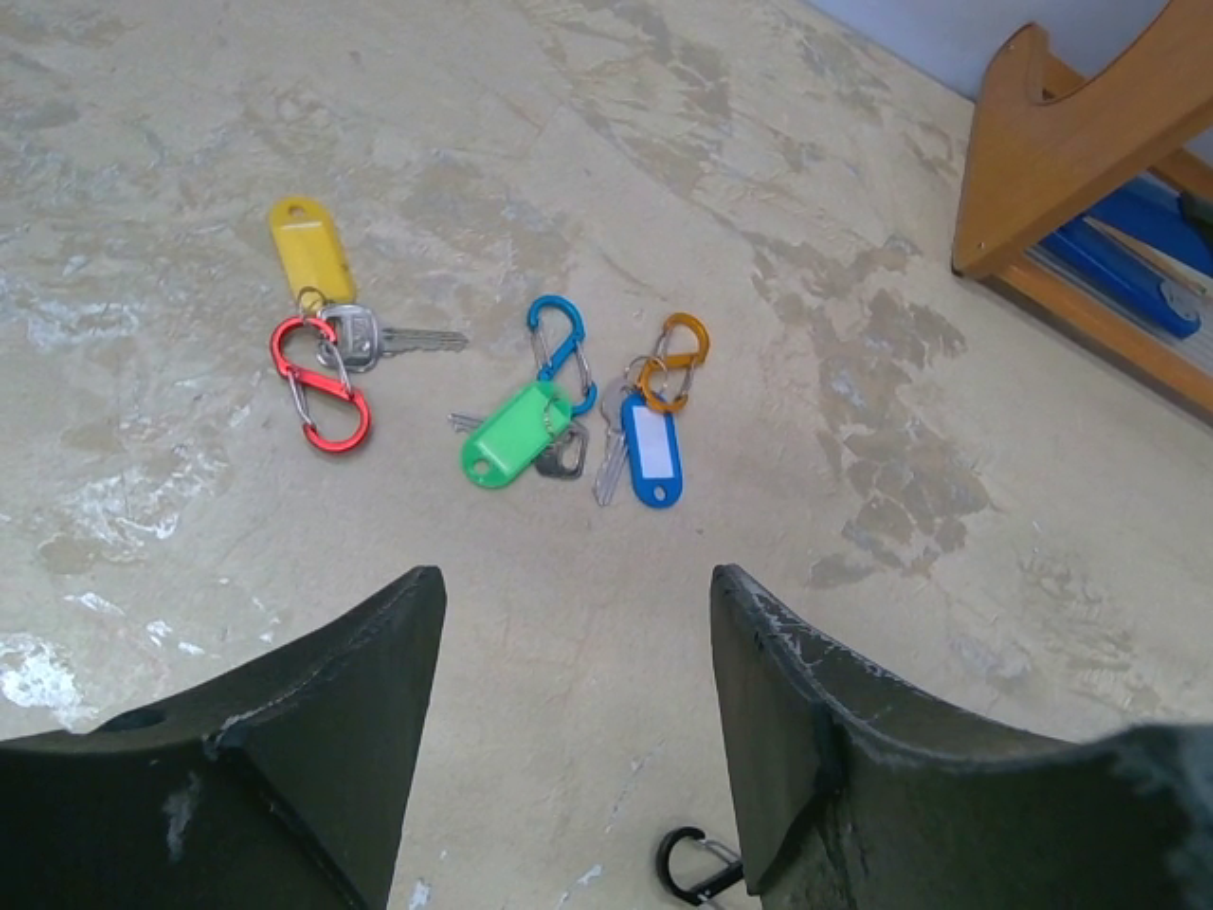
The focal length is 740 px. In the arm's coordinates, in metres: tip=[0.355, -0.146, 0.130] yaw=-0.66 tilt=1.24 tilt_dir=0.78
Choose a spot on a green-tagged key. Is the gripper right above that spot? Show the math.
Green-tagged key: pixel (537, 416)
Going straight down, the gripper lands at: (469, 655)
Error right in the image: about 0.017 m
Error up in the image: about 0.085 m
Image right, in the arm's axes = (cos(yaw), sin(yaw)) = (cos(-0.66), sin(-0.66)) = (0.790, -0.613)
Image up, in the arm's axes = (-sin(yaw), cos(yaw)) = (0.613, 0.790)
Move = error right * image right + error up * image up = 0.017 * (0.790, -0.613) + 0.085 * (0.613, 0.790) = (0.066, 0.057) m
Goal = tip + move = (0.355, -0.146) + (0.066, 0.057) = (0.421, -0.089) m
Distance to move = sqrt(0.066^2 + 0.057^2) = 0.087 m
Lined up (within 0.02 m)? 0.087 >= 0.02, so no
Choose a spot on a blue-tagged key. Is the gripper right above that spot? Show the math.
Blue-tagged key: pixel (651, 435)
Going straight down, the gripper lands at: (469, 655)
Error right in the image: about 0.065 m
Error up in the image: about 0.086 m
Image right, in the arm's axes = (cos(yaw), sin(yaw)) = (cos(-0.66), sin(-0.66)) = (0.790, -0.613)
Image up, in the arm's axes = (-sin(yaw), cos(yaw)) = (0.613, 0.790)
Move = error right * image right + error up * image up = 0.065 * (0.790, -0.613) + 0.086 * (0.613, 0.790) = (0.104, 0.028) m
Goal = tip + move = (0.355, -0.146) + (0.104, 0.028) = (0.459, -0.118) m
Distance to move = sqrt(0.104^2 + 0.028^2) = 0.108 m
Lined up (within 0.02 m)? 0.108 >= 0.02, so no
